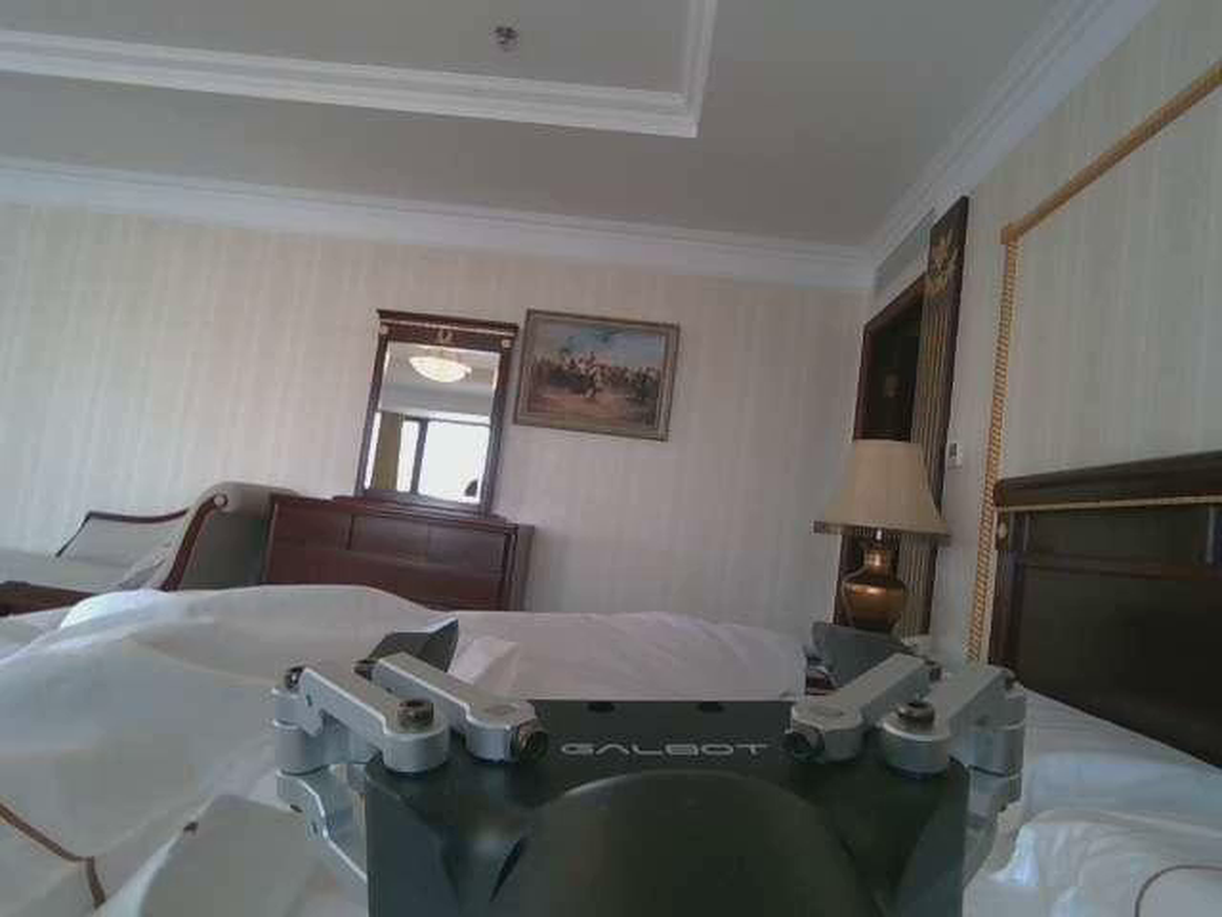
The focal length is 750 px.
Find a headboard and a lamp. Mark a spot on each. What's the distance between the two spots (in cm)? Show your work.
Headboard: at (1110, 553), depth ≈ 152.4 cm
Lamp: at (884, 495), depth ≈ 235.1 cm
Difference across the image ≈ 17.6 cm
Depth difference = 235.1 - 152.4 = 82.7 cm
Distance = sqrt(difference across the image^2 + depth difference^2) = sqrt(17.6^2 + 82.7^2) = 84.6 cm
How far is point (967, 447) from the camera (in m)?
2.373
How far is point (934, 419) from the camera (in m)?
2.642
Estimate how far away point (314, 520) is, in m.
3.354
